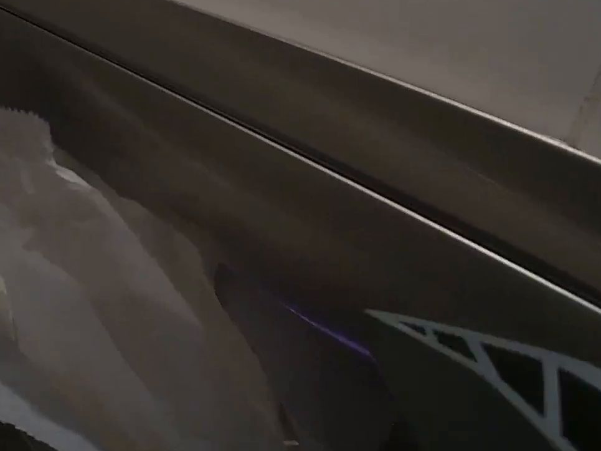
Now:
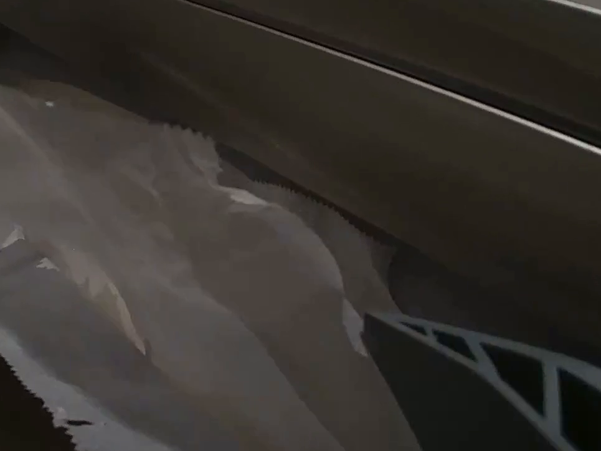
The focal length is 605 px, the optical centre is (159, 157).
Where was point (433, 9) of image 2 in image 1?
[253, 62]
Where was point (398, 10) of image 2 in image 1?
[228, 62]
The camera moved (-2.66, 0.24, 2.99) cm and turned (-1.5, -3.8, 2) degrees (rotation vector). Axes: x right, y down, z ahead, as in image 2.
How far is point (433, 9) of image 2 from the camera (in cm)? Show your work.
Same point in image 1: (253, 62)
Lens distortion: too large to triangulate
Depth by eye ≈ 13.6 cm
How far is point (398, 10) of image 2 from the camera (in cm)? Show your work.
Same point in image 1: (228, 62)
Lens distortion: small
With the camera's turn undone = (228, 62) rotated by (1.5, 3.8, -2) degrees = (266, 42)
Parallax in x = 266 - 398 = -132 px
Pixels from centre = 266 - 159 = 107 px
Depth = (focal length × move right - pixels from centre × move ahead) / parallax = (605 × (-2.66) - 107 × 2.99) / (-132) = (-1609.3 - 319.93) / (-132) = -1929.23 / (-132) = 14.6 cm
